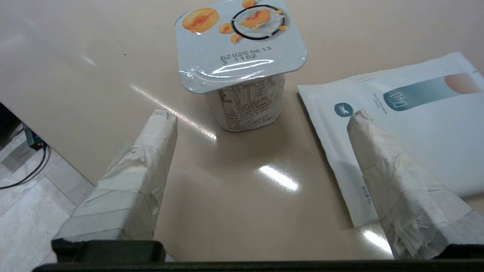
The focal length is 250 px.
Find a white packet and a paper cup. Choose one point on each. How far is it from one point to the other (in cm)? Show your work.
White packet: pixel (427, 112), depth ≈ 16.1 cm
Paper cup: pixel (246, 103), depth ≈ 14.6 cm
Gap across the image ≈ 12.0 cm
Depth gap = 16.1 - 14.6 = 1.5 cm
Total distance = √(gap across the image² + depth gap²) = √(12.0² + 1.5²) = 12.1 cm
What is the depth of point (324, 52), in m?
0.201
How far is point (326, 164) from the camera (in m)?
0.156
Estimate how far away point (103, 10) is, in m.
0.259
